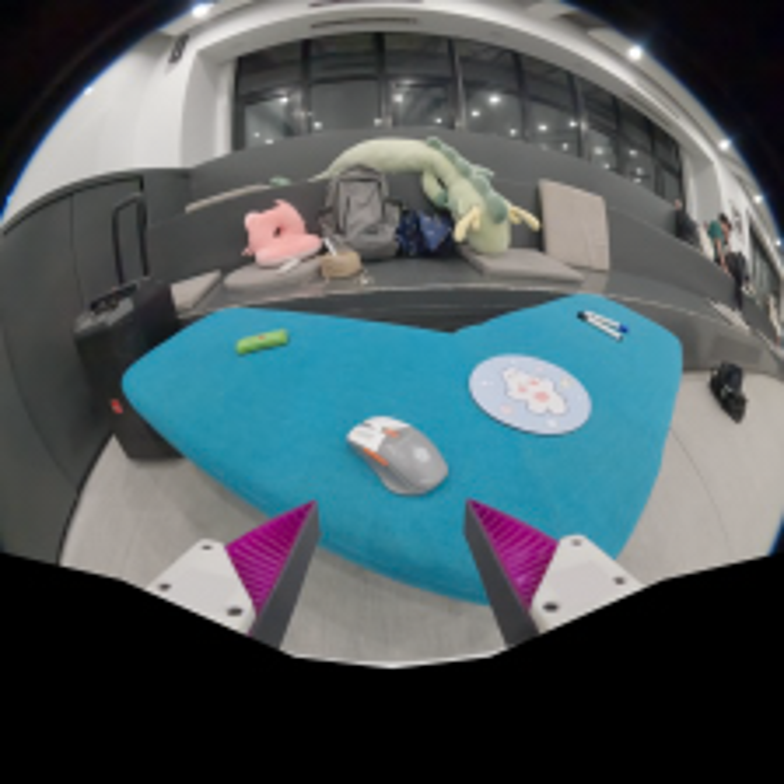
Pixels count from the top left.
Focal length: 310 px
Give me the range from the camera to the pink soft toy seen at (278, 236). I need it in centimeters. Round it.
118 cm.
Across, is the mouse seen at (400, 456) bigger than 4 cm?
Yes.
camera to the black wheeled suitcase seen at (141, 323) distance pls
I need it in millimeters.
612 mm.
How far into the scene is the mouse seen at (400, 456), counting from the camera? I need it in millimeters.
308 mm.
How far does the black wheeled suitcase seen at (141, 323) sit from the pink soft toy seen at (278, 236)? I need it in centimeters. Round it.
78 cm.
